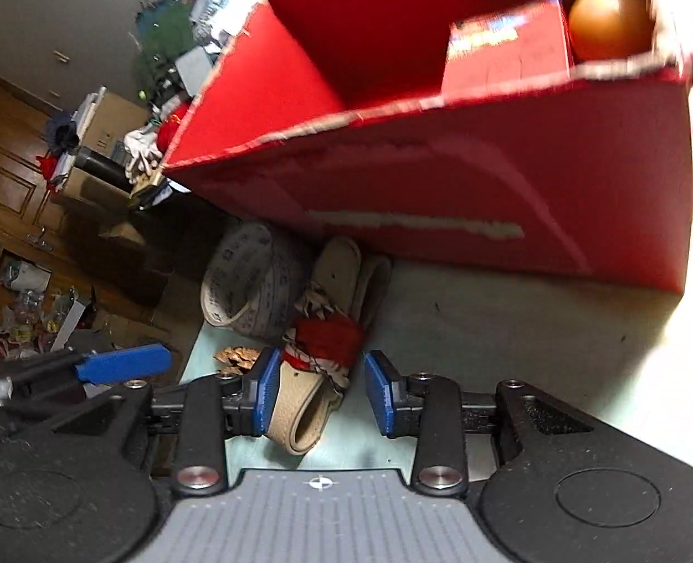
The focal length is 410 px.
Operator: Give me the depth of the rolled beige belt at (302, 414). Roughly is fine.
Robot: 233 mm.
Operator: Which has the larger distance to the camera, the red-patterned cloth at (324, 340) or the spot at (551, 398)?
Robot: The red-patterned cloth at (324, 340).
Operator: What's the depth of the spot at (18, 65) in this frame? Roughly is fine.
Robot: 1434 mm.
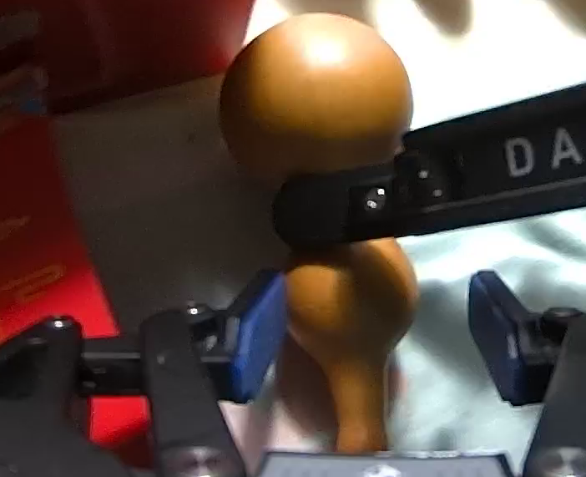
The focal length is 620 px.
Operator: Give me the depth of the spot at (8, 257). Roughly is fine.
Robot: 145 mm.
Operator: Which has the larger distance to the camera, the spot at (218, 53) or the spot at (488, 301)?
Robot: The spot at (218, 53).
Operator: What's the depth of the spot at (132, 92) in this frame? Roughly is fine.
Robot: 206 mm.
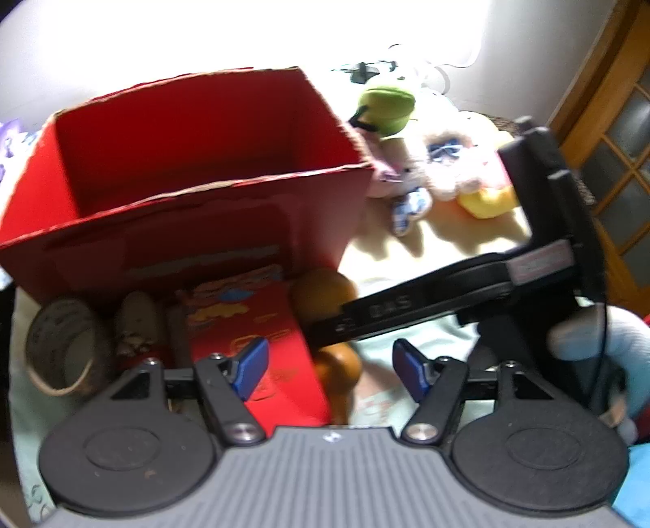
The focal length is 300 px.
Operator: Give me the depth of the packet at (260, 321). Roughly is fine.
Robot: 215 mm.
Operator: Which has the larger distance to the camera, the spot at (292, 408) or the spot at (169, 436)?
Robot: The spot at (292, 408).
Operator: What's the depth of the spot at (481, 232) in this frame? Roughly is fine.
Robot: 378 mm.
